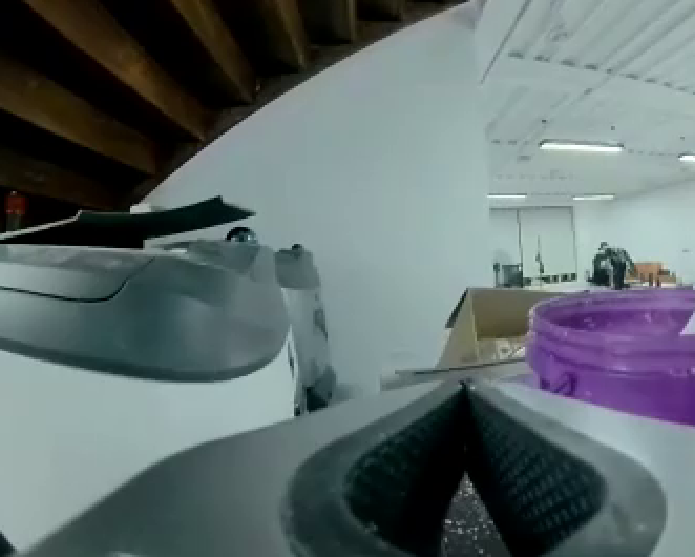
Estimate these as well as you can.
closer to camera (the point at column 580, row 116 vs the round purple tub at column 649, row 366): round purple tub at column 649, row 366
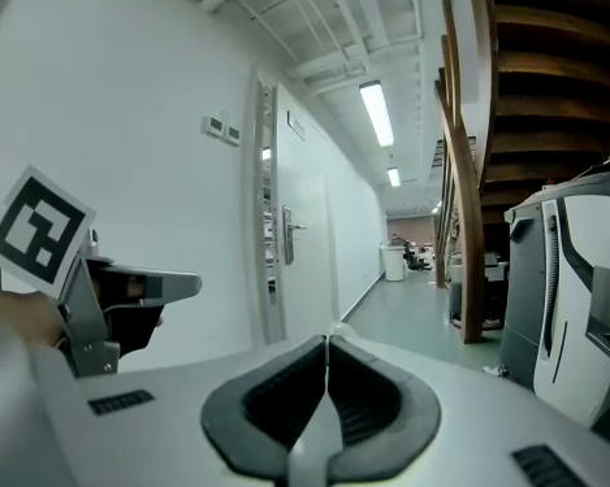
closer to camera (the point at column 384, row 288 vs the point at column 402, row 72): point at column 402, row 72
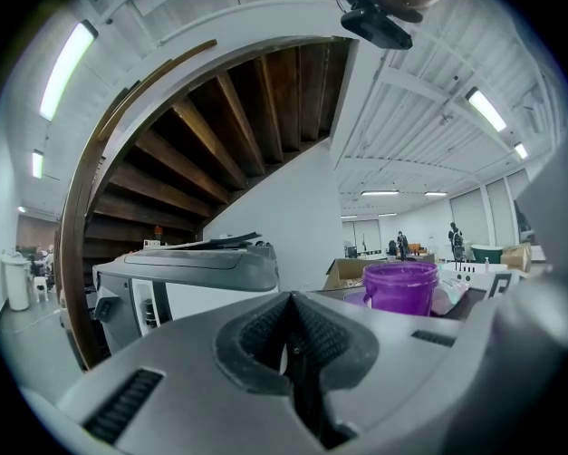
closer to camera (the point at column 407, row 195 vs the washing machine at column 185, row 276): washing machine at column 185, row 276
